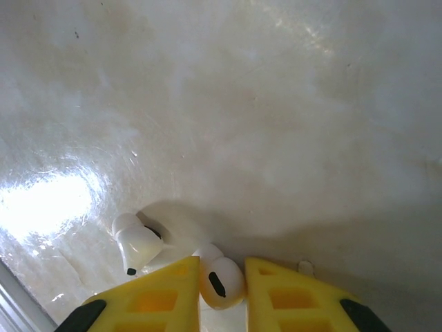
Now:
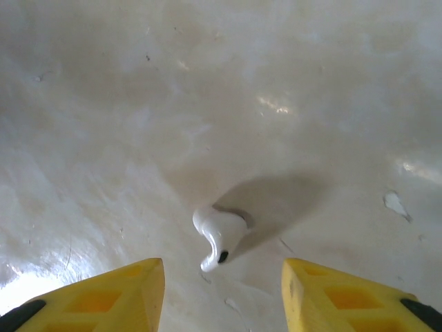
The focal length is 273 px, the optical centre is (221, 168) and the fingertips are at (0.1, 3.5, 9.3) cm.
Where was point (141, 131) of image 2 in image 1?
[75, 117]
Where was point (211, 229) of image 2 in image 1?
[123, 243]
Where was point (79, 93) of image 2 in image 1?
[17, 58]
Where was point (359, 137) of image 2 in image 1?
[283, 194]
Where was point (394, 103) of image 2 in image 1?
[328, 168]
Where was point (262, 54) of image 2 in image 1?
[190, 63]
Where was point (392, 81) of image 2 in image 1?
[331, 141]
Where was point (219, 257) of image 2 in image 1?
[127, 271]
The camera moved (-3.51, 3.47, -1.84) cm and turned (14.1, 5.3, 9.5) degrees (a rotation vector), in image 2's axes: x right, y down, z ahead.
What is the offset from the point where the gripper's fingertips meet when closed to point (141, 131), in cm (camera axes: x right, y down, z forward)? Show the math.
Same point in image 1: (75, 117)
Lens distortion: small
Without the rotation = (75, 117) rotated by (-14.1, -5.3, -9.5) degrees = (40, 212)
Shift in x = 40 − 141 = -101 px
Pixels from centre = 40 − 221 = -181 px
Depth = (focal length × move right − pixels from centre × move ahead) ÷ shift = (273 × (-3.51) − (-181) × (-1.84)) ÷ (-101) = (-958.23 − 333.04) ÷ (-101) = -1291.27 ÷ (-101) = 12.8 cm
Right of the camera = (x − centre x) × depth ÷ focal length = (141 − 221) × 12.8 ÷ 273 = -3.8 cm
Down from the camera = (y − centre y) × depth ÷ focal length = (131 − 168) × 12.8 ÷ 273 = -1.7 cm
Offset = (right, down, depth) − fingertips = (-3.8, -1.7, 12.8) − (0.1, 3.5, 9.3) = (-3.9, -5.2, 3.5) cm
Between the fingers? no
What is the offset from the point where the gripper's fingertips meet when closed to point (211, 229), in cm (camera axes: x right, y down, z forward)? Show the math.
Same point in image 1: (123, 243)
Lens distortion: small
Without the rotation = (123, 243) rotated by (-14.1, -5.3, -9.5) degrees = (102, 348)
Shift in y = 348 − 229 = 119 px
Pixels from centre = 348 − 168 = 180 px
Depth = (focal length × move down − pixels from centre × move ahead) ÷ shift = (273 × 3.47 − 180 × (-1.84)) ÷ 119 = (947.31 − (-331.2)) ÷ 119 = 1278.51 ÷ 119 = 10.7 cm
Right of the camera = (x − centre x) × depth ÷ focal length = (211 − 221) × 10.7 ÷ 273 = -0.4 cm
Down from the camera = (y − centre y) × depth ÷ focal length = (229 − 168) × 10.7 ÷ 273 = 2.4 cm
Offset = (right, down, depth) − fingertips = (-0.4, 2.4, 10.7) − (0.1, 3.5, 9.3) = (-0.5, -1.1, 1.4) cm
Between the fingers? no
